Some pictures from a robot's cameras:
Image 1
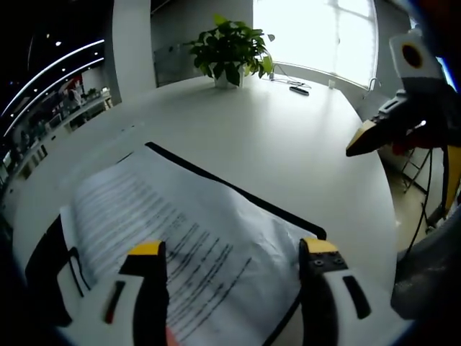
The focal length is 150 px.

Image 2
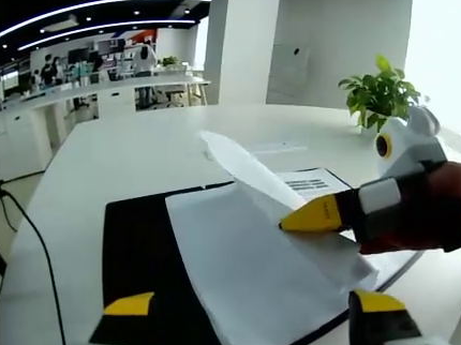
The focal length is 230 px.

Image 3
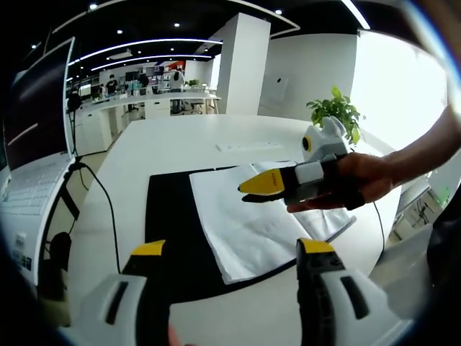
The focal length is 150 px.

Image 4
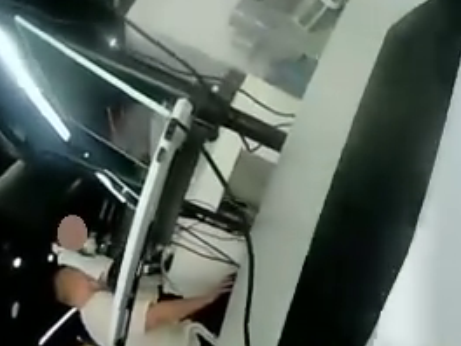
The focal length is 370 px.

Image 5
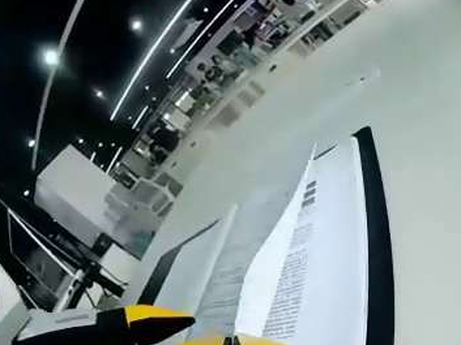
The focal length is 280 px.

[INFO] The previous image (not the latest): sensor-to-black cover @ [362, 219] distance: 186 millimeters
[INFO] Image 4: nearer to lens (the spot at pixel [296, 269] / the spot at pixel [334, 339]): the spot at pixel [334, 339]
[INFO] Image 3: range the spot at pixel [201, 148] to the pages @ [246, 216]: 331 millimeters
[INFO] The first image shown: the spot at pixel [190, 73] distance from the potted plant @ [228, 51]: 2439 millimeters
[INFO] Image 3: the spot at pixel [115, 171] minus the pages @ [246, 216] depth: 71 millimeters
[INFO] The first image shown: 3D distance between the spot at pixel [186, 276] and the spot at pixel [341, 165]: 266 millimeters
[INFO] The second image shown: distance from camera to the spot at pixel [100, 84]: 2318 millimeters
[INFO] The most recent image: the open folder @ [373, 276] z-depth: 139 millimeters
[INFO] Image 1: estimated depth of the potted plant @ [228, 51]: 454 millimeters
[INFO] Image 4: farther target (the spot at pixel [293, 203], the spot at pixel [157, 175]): the spot at pixel [157, 175]
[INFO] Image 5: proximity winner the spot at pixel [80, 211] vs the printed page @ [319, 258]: the printed page @ [319, 258]
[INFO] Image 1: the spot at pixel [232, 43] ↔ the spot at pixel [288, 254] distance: 659 millimeters
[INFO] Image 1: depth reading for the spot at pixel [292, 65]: 1548 millimeters
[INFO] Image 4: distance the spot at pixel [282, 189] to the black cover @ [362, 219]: 190 millimeters
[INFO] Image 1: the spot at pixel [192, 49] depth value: 509 millimeters
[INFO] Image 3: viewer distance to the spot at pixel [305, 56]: 2132 millimeters
